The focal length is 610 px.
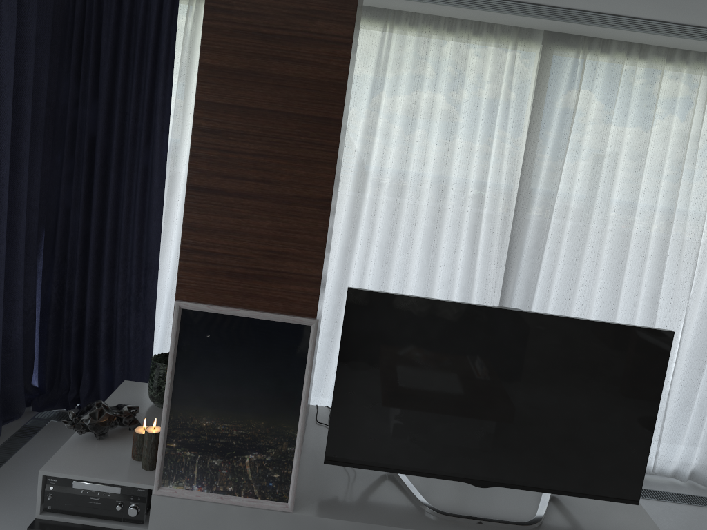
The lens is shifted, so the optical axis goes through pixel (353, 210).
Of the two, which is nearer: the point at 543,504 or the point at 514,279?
the point at 543,504

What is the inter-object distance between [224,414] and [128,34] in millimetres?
2245

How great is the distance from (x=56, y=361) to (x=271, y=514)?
214 centimetres

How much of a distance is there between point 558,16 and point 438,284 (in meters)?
1.64

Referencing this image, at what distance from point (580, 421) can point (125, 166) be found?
2.71m

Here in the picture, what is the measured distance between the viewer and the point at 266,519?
2163 mm

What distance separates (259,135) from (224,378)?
86 centimetres

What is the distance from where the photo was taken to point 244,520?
216cm

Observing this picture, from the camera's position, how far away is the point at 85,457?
233 cm

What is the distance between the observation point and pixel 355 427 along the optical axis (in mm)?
2334

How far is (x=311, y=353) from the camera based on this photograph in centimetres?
212

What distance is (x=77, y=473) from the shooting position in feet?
7.29

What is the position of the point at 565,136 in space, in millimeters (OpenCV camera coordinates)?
(1195, -420, 3444)

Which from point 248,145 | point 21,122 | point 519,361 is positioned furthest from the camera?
point 21,122

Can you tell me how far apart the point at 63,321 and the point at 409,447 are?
2.37m

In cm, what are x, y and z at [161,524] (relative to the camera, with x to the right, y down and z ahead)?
(-68, 112, 217)

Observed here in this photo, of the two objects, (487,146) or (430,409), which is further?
(487,146)

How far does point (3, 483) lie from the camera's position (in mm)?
2895

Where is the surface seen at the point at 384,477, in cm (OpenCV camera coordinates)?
(12, 108, 247)

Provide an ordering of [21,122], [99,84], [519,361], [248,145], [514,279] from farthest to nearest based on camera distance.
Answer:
[514,279], [99,84], [21,122], [519,361], [248,145]

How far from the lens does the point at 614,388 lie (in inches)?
90.7

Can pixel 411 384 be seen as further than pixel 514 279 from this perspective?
No

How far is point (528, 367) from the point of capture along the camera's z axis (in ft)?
7.53
